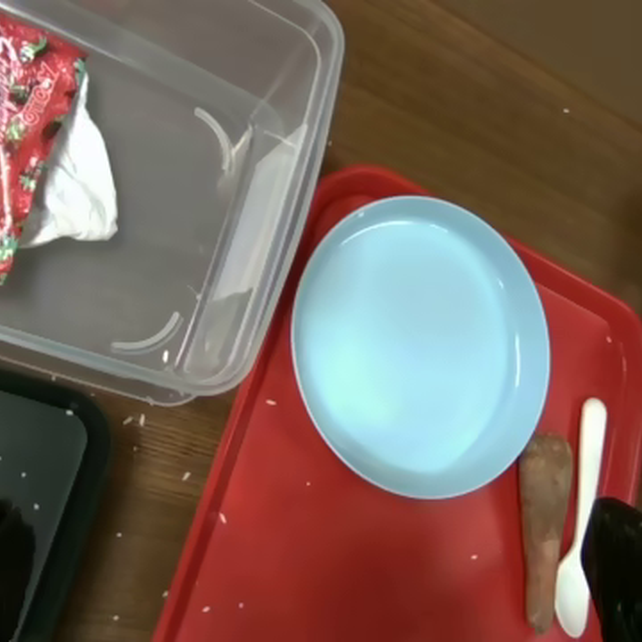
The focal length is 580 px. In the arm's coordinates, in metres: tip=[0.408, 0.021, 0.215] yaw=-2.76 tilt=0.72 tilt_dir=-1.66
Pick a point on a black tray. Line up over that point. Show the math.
Black tray: pixel (43, 425)
Going straight down, the gripper lands at: (145, 455)
Gap right in the image: about -0.050 m
Gap up in the image: about 0.015 m
Image right, in the arm's axes = (cos(yaw), sin(yaw)) = (cos(-2.76), sin(-2.76)) = (-0.928, -0.372)
Image up, in the arm's axes = (-sin(yaw), cos(yaw)) = (0.372, -0.928)
Move = gap right * image right + gap up * image up = -0.050 * (-0.928, -0.372) + 0.015 * (0.372, -0.928) = (0.052, 0.005) m
New position = tip + move = (0.408, 0.021) + (0.052, 0.005) = (0.460, 0.026) m
Distance to move = sqrt(0.052^2 + 0.005^2) = 0.052 m
Lined up already (within 0.02 m)? 0.052 >= 0.02, so no
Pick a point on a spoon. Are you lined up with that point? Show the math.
Spoon: pixel (594, 416)
Going straight down, the gripper lands at: (145, 455)
Gap right in the image: about 0.308 m
Gap up in the image: about 0.024 m
Image right, in the arm's axes = (cos(yaw), sin(yaw)) = (cos(-2.76), sin(-2.76)) = (-0.928, -0.372)
Image up, in the arm's axes = (-sin(yaw), cos(yaw)) = (0.372, -0.928)
Move = gap right * image right + gap up * image up = 0.308 * (-0.928, -0.372) + 0.024 * (0.372, -0.928) = (-0.277, -0.137) m
New position = tip + move = (0.408, 0.021) + (-0.277, -0.137) = (0.131, -0.116) m
Distance to move = sqrt((-0.277)^2 + (-0.137)^2) = 0.309 m
Lined up (within 0.02 m)? 0.309 >= 0.02, so no
